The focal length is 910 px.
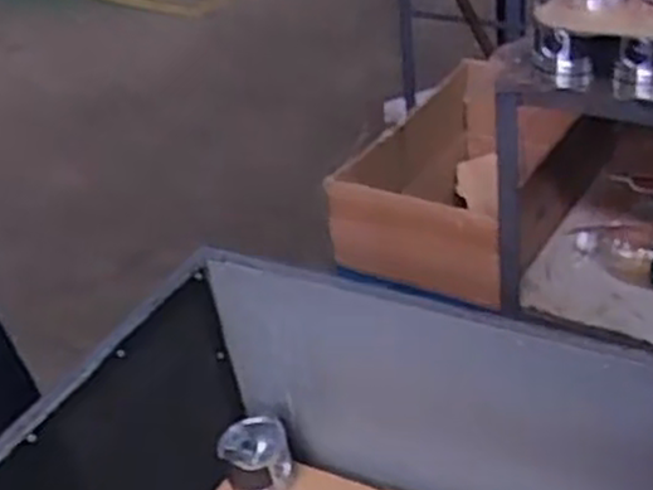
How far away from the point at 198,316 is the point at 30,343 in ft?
3.086

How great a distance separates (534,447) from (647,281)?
1.708 feet

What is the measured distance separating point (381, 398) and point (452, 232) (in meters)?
0.373

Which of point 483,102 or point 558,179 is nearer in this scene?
point 558,179

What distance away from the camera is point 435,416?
4.064ft

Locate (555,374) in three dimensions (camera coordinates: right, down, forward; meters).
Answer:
(0.281, 0.159, 1.102)

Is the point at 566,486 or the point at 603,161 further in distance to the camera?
the point at 603,161

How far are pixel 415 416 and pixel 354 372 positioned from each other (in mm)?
104

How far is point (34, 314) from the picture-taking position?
214.7 centimetres

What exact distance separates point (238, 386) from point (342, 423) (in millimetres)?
178

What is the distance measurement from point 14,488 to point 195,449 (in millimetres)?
257

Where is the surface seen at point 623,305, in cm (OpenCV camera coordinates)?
(51.5, 10.5, 154.6)

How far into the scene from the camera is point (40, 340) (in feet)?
7.052

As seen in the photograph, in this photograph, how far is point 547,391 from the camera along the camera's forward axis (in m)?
1.121

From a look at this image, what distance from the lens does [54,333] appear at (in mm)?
2160

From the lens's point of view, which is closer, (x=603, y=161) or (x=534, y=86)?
(x=534, y=86)

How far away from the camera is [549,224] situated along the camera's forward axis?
5.915 ft

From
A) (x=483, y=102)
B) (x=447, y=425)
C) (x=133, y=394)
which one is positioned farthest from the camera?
(x=483, y=102)

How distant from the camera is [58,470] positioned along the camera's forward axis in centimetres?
136.3

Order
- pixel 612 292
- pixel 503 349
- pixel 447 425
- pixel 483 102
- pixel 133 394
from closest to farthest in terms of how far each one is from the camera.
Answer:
pixel 503 349 → pixel 447 425 → pixel 133 394 → pixel 612 292 → pixel 483 102

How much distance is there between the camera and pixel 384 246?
5.469ft

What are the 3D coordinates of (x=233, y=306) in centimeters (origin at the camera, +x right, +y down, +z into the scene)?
(-13.0, 8.7, 131.3)

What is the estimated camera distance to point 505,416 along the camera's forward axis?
118.1 centimetres
